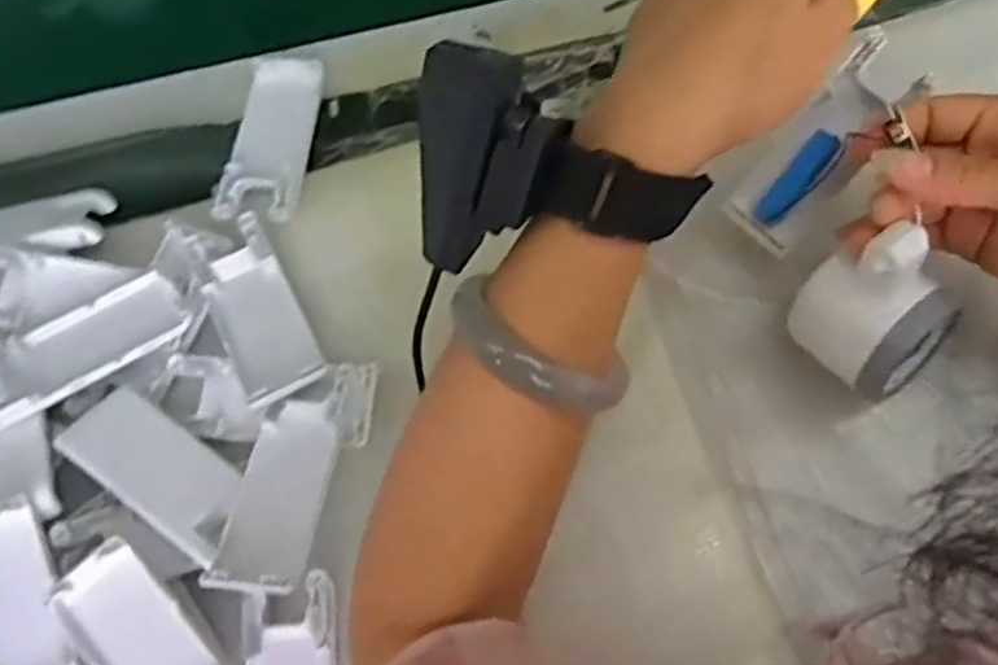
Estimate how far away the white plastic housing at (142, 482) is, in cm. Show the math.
Endpoints: (63, 430), (217, 555)
Real span: about 8.9 cm
Span in the image = sqrt((217 - 63)^2 + (555 - 430)^2) = 198 px
Focal length: about 780 px
Distance = focal length * real span / span in the image = 780 * 8.9 / 198 = 35.1 cm
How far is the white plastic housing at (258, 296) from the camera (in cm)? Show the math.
Endpoints: (239, 216), (315, 380)
Real span: about 8.7 cm
Span in the image = sqrt((315 - 239)^2 + (380 - 216)^2) = 181 px
Distance = focal length * real span / span in the image = 780 * 8.7 / 181 = 37.5 cm
